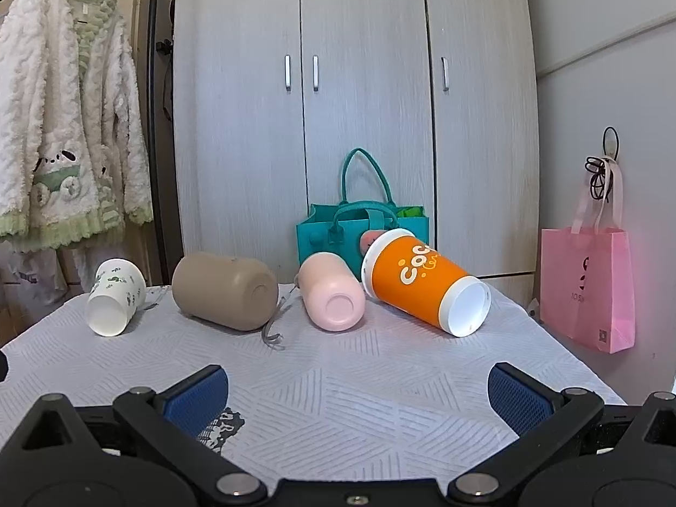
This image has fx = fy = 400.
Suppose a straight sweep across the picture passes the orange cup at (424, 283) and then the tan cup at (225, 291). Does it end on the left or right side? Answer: left
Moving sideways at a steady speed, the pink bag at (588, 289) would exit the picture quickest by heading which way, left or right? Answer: right
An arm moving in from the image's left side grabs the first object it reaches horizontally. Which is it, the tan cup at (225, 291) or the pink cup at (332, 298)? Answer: the tan cup
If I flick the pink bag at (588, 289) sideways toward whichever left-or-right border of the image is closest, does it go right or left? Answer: right
